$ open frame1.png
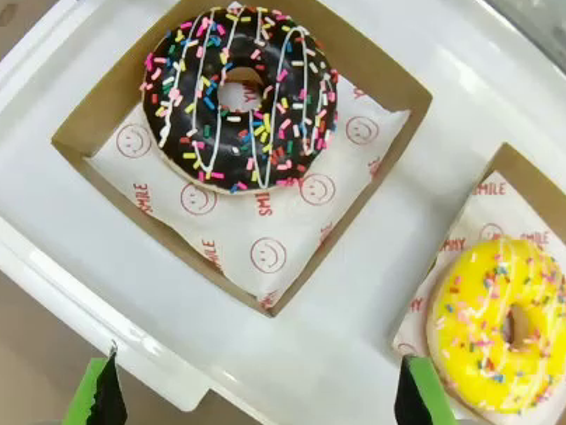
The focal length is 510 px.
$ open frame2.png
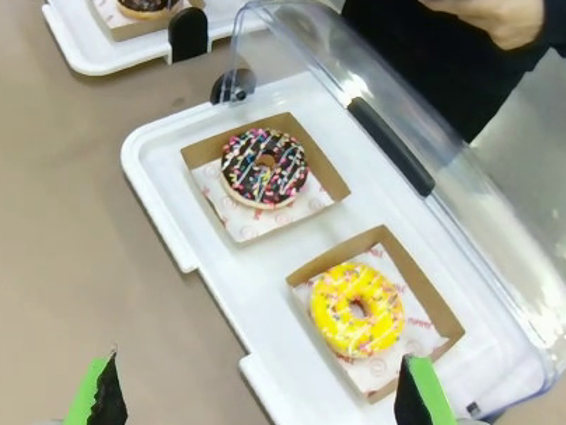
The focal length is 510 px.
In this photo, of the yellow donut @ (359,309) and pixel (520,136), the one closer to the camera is the yellow donut @ (359,309).
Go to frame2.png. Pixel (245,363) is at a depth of 43.0 centimetres.
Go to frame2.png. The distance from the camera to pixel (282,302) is 48.4 centimetres.
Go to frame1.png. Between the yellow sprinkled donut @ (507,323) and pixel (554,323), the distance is 2.6 centimetres.
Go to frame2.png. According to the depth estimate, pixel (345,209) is 55.5 centimetres from the camera.
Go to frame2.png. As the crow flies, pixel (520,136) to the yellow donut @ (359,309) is 191.8 centimetres.
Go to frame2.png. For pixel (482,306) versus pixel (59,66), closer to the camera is pixel (482,306).
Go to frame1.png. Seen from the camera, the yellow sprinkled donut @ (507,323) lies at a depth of 24.6 centimetres.
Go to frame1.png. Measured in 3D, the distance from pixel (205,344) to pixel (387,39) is 19.7 centimetres.
